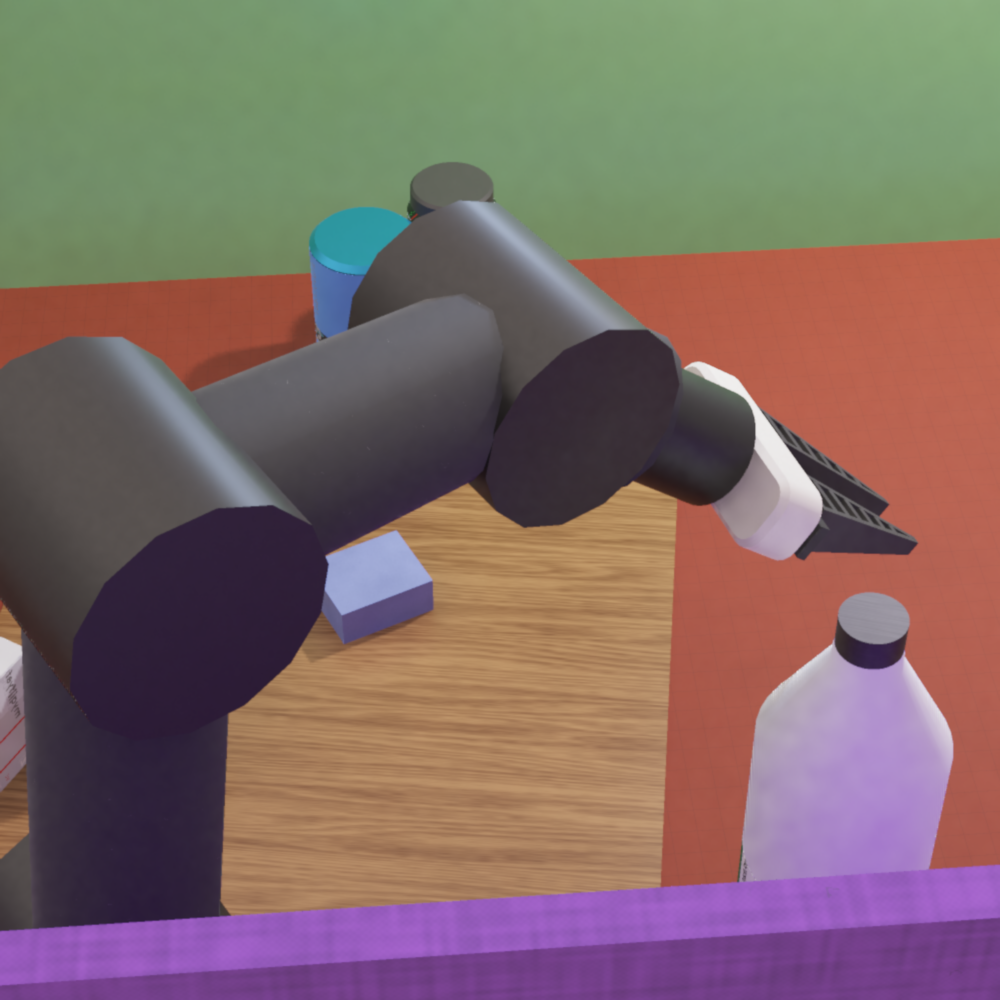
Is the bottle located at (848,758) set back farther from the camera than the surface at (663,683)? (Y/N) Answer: N
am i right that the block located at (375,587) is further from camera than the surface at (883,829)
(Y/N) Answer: Y
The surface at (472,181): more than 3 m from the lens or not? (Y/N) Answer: N
